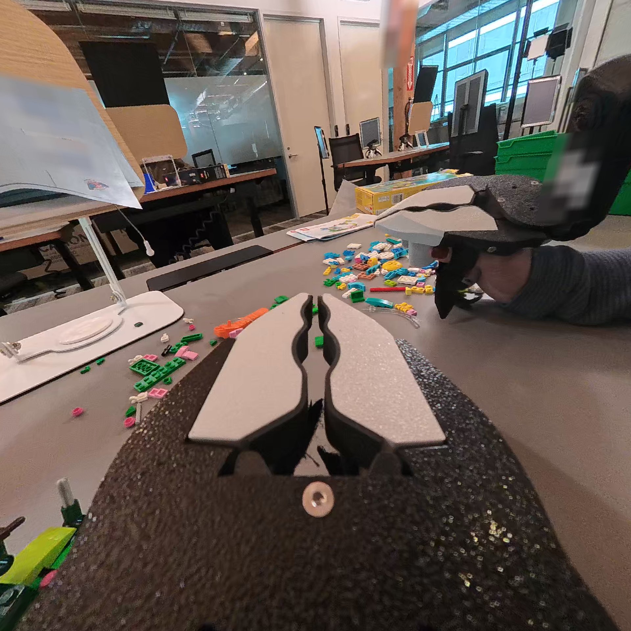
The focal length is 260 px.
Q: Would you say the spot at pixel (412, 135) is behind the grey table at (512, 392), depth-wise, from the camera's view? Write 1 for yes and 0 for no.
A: 1
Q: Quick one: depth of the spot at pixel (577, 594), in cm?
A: About 4.2 cm
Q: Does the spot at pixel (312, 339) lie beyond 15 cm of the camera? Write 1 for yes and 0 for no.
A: 1
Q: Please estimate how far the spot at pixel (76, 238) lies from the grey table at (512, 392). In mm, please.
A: About 4209 mm
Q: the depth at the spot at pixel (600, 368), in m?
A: About 0.198 m
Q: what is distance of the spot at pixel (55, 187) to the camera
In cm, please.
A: About 27.8 cm
